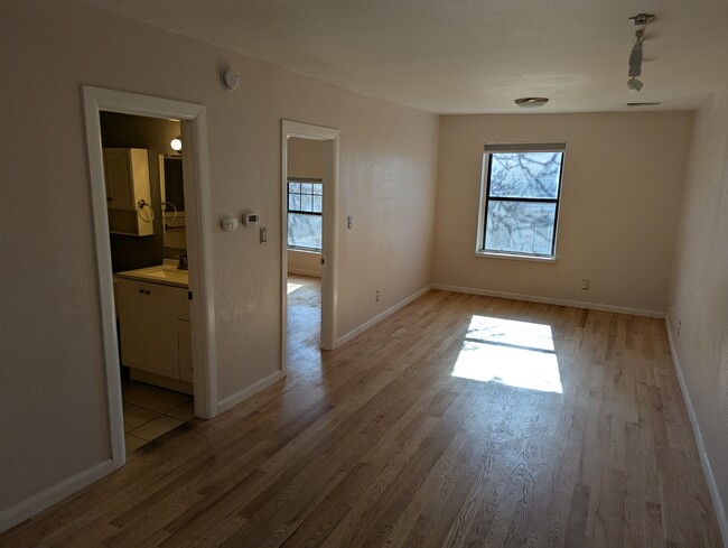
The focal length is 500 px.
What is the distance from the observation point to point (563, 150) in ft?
19.8

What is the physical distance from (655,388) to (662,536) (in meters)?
1.91

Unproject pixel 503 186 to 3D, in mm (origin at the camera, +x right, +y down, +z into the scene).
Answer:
(1843, -1154, 6570)

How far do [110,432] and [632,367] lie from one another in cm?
412

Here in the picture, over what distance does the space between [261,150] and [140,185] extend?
149 cm

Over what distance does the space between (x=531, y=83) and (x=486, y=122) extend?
262cm

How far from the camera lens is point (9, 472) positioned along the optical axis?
7.17ft

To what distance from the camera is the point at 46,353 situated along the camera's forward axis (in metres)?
2.26

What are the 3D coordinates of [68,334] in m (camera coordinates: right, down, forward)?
(-1.39, 0.28, 2.34)

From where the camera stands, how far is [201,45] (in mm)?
2803

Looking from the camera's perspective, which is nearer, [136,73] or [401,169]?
[136,73]

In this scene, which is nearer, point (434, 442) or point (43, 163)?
point (43, 163)

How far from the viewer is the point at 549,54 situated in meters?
2.86

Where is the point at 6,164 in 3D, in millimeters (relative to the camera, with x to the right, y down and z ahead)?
(-1444, -443, 2006)

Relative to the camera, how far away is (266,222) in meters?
3.49

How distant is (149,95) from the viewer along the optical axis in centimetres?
254

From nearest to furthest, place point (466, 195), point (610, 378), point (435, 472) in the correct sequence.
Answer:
point (435, 472)
point (610, 378)
point (466, 195)

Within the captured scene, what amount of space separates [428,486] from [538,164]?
4823 mm

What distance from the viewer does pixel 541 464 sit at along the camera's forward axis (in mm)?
2875

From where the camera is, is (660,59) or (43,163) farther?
(660,59)

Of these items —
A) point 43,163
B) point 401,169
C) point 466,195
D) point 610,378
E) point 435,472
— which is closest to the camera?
point 43,163

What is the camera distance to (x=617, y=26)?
229cm

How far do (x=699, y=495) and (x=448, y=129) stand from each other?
510cm
